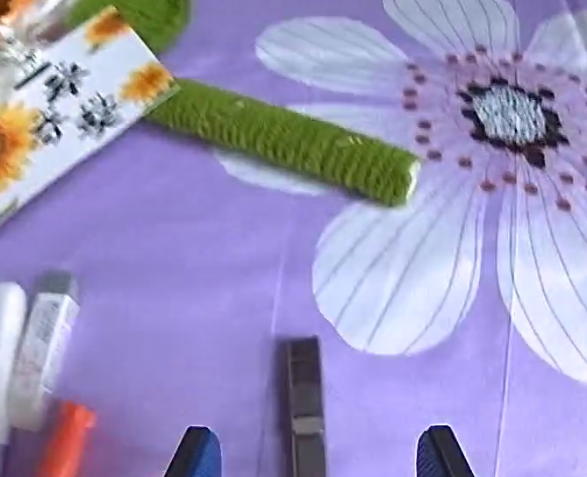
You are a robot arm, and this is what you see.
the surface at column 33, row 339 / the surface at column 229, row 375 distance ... 0.081 m.
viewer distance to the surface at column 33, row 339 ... 0.191 m.
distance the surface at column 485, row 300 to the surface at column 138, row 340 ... 0.129 m.
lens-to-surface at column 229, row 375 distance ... 0.182 m.
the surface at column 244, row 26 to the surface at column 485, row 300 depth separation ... 0.110 m.
